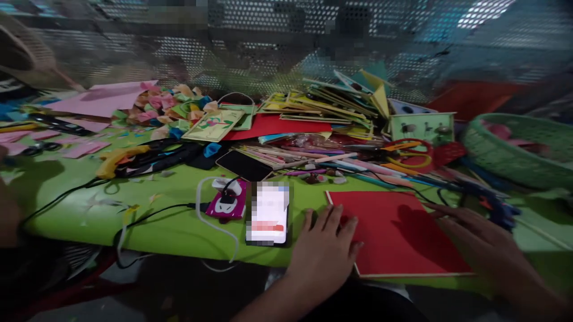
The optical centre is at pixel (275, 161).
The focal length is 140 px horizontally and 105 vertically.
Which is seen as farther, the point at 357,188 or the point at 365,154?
the point at 365,154

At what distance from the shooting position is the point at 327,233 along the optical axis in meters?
0.243

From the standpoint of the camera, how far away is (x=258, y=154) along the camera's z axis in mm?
401

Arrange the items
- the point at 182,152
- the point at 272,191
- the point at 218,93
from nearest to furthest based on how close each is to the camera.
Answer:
the point at 272,191 < the point at 182,152 < the point at 218,93

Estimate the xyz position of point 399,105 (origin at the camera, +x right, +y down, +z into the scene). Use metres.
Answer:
(0.396, -0.236, 0.451)

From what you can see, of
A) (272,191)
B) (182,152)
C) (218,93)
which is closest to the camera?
(272,191)

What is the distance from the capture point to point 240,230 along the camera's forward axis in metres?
0.256

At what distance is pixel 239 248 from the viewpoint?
0.791 ft

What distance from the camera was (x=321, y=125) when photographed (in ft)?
1.217

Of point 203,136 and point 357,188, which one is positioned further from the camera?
point 203,136

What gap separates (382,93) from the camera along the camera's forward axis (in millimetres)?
347

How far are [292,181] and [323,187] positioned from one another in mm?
75

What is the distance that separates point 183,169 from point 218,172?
0.091 meters

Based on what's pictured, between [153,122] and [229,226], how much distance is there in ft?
1.601

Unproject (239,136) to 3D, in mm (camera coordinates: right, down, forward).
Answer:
(-103, -97, 413)

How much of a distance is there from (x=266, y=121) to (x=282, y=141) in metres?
0.104

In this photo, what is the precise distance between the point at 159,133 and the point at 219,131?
0.600ft

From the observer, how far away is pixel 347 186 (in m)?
0.345

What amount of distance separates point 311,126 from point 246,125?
204mm

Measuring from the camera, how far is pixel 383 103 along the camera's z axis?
36.9cm

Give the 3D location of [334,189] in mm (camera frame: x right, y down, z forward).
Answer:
(141, 90, 337)

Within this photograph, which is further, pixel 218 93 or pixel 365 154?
pixel 218 93

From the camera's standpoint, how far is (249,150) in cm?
41.5
